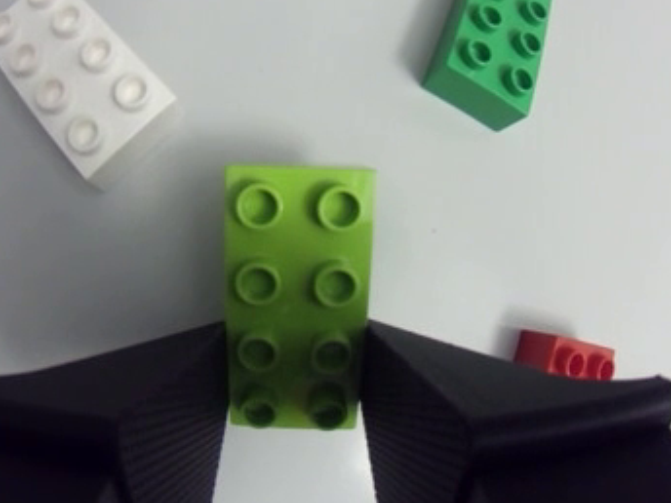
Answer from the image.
> How far is it from the long green brick at pixel 299,213 over to the white brick at pixel 104,106?
[1] 12.4 cm
[2] 5.7 cm
[3] 26.7 cm
[2] 5.7 cm
> What's the grasp width for the long green brick at pixel 299,213?
[1] 1.6 cm
[2] 3.1 cm
[2] 3.1 cm
> What depth does the camera see the long green brick at pixel 299,213 at?
[1] 16.2 cm
[2] 9.3 cm
[2] 9.3 cm
